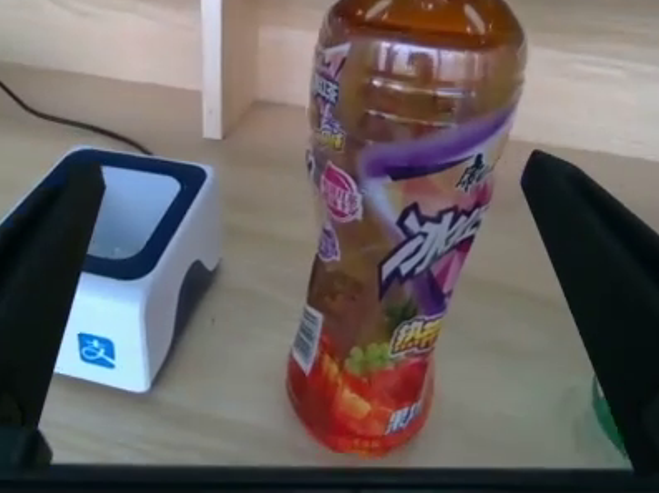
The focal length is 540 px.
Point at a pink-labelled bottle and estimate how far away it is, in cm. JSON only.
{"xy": [420, 50], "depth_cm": 14.4}
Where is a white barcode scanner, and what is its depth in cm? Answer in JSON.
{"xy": [151, 263], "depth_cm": 25.5}
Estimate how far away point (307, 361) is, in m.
0.231
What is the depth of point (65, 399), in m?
0.264
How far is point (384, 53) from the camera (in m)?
0.147
